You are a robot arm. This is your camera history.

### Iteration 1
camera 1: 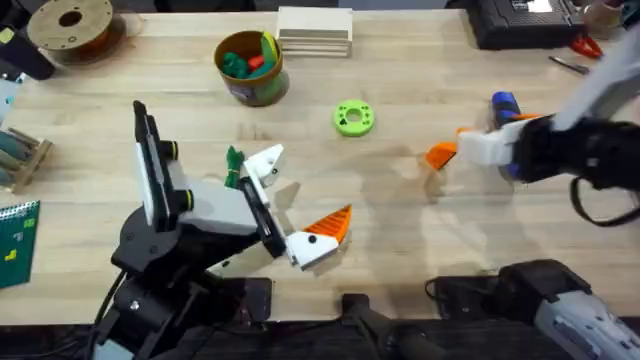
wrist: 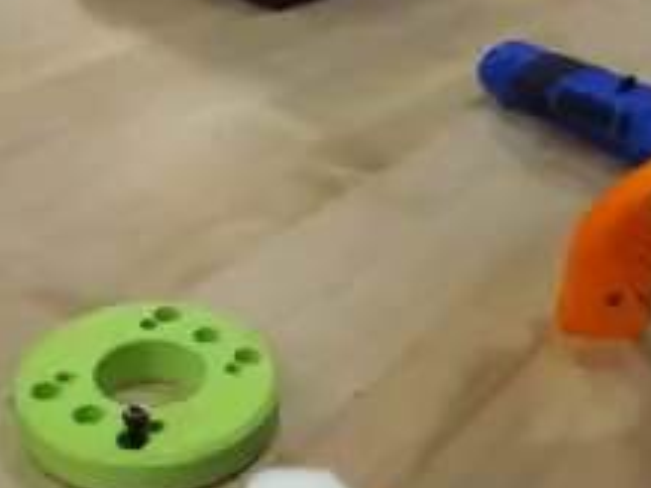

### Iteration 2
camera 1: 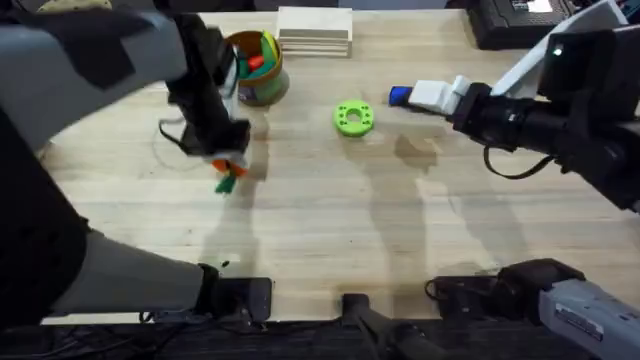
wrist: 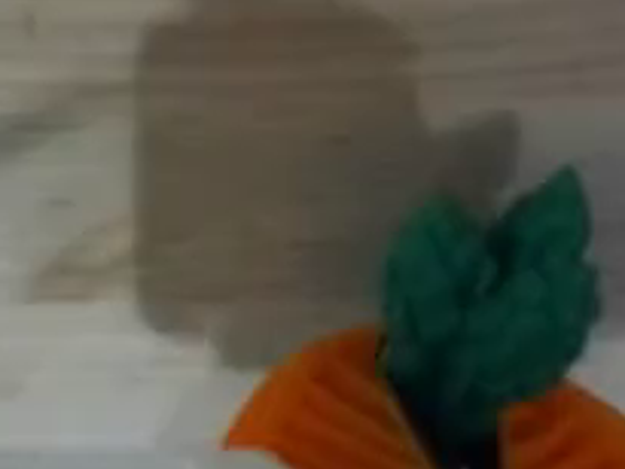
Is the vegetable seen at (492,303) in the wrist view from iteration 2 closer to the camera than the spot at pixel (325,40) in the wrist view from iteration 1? Yes
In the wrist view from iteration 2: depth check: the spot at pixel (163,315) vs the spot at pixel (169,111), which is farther The spot at pixel (163,315)
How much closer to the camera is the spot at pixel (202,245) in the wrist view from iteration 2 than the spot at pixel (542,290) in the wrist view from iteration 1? 29.3 centimeters
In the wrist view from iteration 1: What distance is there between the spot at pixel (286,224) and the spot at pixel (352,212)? 3.4 centimeters
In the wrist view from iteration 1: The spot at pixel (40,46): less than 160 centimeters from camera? Yes
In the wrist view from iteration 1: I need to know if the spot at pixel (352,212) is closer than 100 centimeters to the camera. Yes
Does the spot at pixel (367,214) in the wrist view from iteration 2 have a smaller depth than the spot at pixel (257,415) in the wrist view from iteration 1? Yes
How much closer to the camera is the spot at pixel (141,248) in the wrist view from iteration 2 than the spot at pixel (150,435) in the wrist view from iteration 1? 16.8 centimeters
